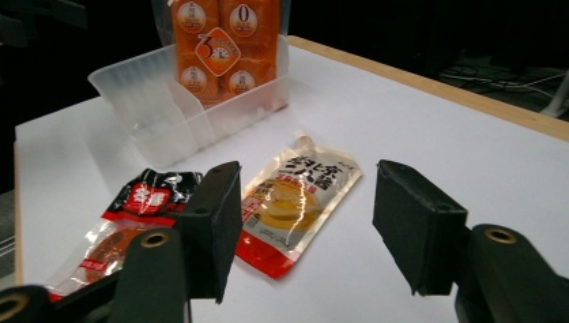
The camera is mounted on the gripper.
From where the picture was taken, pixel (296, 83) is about 48.7 cm away.
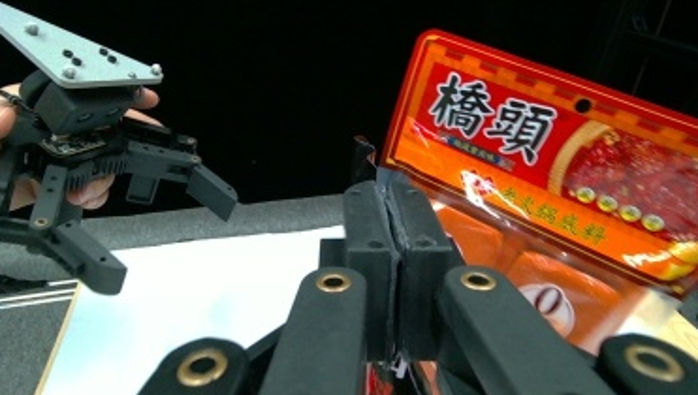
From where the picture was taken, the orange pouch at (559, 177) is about 22.6 cm away.
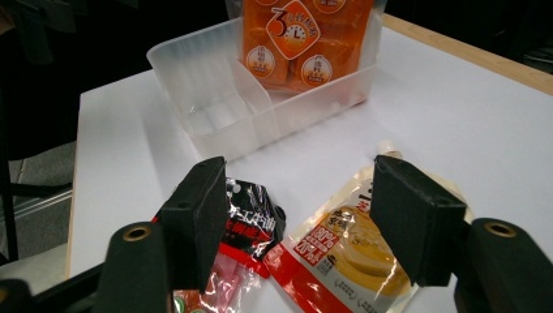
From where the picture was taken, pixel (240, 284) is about 20.6 cm away.
